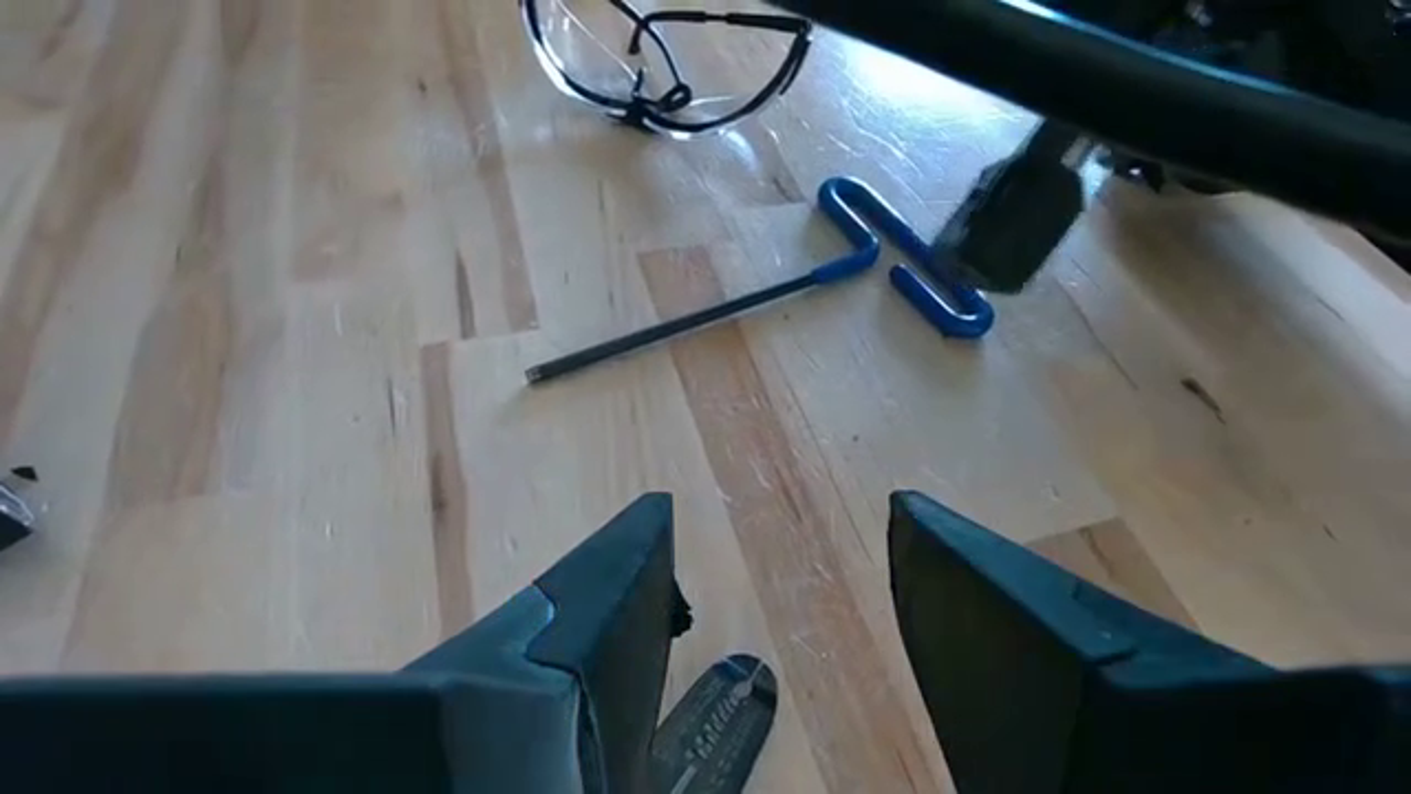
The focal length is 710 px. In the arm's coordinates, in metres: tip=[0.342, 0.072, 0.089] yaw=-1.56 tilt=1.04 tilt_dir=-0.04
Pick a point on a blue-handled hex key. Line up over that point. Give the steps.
Blue-handled hex key: pixel (847, 267)
Where the gripper would land: (729, 700)
Error right in the image ≈ 0.052 m
Error up in the image ≈ 0.176 m
Image right, in the arm's axes = (cos(yaw), sin(yaw)) = (cos(-1.56), sin(-1.56)) = (0.011, -1.000)
Image up, in the arm's axes = (-sin(yaw), cos(yaw)) = (1.000, 0.011)
Move = error right · image right + error up · image up = 0.052 · (0.011, -1.000) + 0.176 · (1.000, 0.011) = (0.177, -0.050) m
New position = tip + move = (0.342, 0.072) + (0.177, -0.050) = (0.519, 0.022) m
Distance to move = √(0.177² + (-0.050)²) = 0.184 m
Lined up before moving (within 0.02 m)? 0.184 ≥ 0.02, so no
